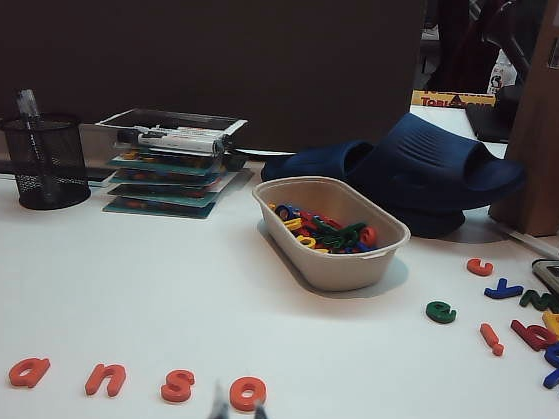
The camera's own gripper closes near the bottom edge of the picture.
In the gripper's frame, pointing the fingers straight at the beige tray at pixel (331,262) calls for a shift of 4.6 cm to the right and 13.6 cm down.
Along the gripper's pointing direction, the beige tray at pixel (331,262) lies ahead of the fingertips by 25.5 cm.
